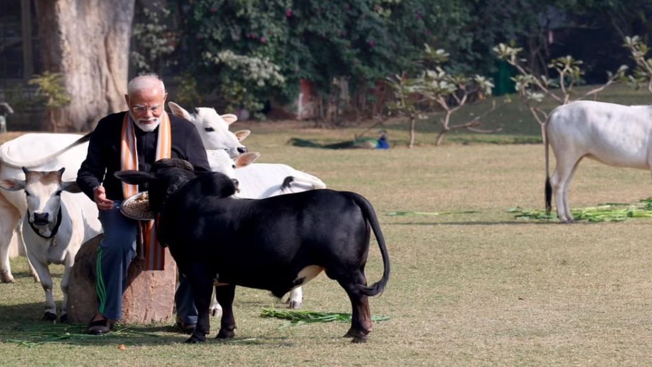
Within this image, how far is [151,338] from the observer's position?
47.1 feet

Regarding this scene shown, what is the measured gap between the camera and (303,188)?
17.6 m

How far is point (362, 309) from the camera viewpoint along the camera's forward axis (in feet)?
44.5

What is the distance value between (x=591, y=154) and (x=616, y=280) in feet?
26.0

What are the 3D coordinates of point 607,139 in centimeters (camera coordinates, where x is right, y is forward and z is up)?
(293, 2559, 46)

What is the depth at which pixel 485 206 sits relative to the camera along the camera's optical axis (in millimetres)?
28718

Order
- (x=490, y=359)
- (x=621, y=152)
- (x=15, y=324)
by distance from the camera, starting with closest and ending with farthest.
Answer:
(x=490, y=359) → (x=15, y=324) → (x=621, y=152)

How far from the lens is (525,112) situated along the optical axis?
5600 centimetres

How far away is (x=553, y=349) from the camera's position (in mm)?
13250

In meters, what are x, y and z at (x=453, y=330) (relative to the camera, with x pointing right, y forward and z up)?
(0.75, 14.51, -0.87)

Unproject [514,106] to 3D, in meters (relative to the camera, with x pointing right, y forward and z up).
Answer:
(4.44, 57.79, 1.81)

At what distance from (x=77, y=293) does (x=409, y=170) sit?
2258 centimetres

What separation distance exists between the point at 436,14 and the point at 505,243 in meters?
35.2

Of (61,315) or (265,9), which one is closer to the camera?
(61,315)

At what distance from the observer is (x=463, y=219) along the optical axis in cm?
2650

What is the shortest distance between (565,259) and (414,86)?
2686 cm

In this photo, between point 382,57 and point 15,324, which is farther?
point 382,57

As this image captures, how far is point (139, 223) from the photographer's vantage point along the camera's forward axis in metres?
14.4

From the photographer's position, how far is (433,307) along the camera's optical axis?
53.5 feet

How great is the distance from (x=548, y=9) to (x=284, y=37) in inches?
531

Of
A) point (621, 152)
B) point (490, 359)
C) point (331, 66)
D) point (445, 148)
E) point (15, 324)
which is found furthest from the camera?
point (331, 66)

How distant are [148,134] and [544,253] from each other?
7.64 metres

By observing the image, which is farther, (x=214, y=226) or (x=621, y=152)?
(x=621, y=152)
